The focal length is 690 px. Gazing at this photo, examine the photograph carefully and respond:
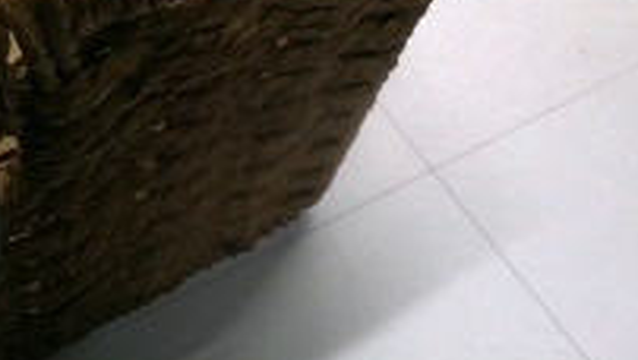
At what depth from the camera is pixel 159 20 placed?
9.4 cm

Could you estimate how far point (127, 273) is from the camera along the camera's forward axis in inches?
6.32

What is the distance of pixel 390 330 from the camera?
198 millimetres

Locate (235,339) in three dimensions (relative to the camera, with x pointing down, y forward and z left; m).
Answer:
(0.043, 0.185, 0.023)

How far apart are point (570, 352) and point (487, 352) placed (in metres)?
0.027

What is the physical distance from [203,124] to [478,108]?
0.151 m

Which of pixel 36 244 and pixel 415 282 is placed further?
pixel 415 282

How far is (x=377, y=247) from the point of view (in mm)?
213

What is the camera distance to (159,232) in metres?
0.154

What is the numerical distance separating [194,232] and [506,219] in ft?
0.369

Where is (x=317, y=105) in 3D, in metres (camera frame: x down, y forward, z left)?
(-0.016, 0.153, 0.001)

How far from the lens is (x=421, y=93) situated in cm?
25.4

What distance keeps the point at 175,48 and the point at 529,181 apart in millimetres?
169

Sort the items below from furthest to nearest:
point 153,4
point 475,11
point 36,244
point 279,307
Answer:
point 475,11, point 279,307, point 36,244, point 153,4

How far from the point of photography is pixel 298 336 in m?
0.190

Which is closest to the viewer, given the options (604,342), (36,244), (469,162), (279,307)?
(36,244)

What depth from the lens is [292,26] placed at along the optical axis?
0.121m

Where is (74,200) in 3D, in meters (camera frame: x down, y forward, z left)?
(0.004, 0.122, 0.045)

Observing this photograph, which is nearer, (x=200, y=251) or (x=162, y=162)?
(x=162, y=162)

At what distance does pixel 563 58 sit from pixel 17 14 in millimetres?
248

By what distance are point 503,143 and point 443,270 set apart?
0.061 metres

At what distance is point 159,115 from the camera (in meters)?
0.117

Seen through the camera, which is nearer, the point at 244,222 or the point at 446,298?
the point at 244,222
